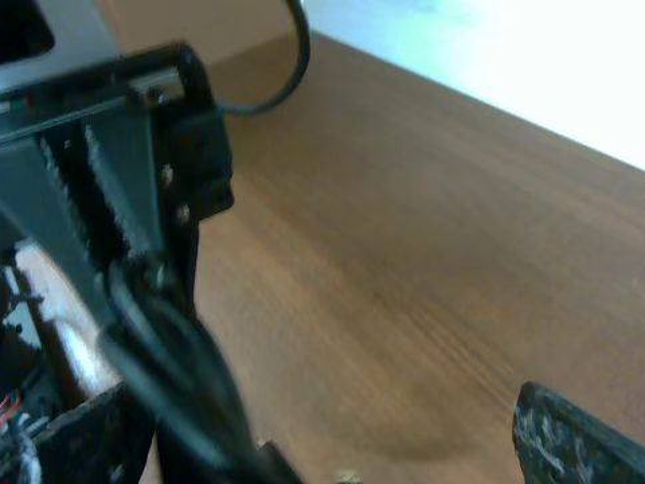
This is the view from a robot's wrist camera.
Input: Which is nearest the camera out of pixel (204, 58) and pixel (153, 246)?
Output: pixel (153, 246)
Input: Which is nearest the camera out of pixel (436, 281) and pixel (554, 438)?
Output: pixel (554, 438)
Input: Which is nearest the camera out of pixel (332, 234) and pixel (616, 374)?
Output: pixel (616, 374)
Input: Please give distance of pixel (204, 58) from pixel (332, 234). [cm] Digits only.
Output: 60.7
Input: For the log: distance between pixel (554, 438) and pixel (616, 374) (cm)? Digits only.
Output: 42.2
Input: the camera and pixel (105, 297) less than 5 cm apart? (Y/N)
Output: N
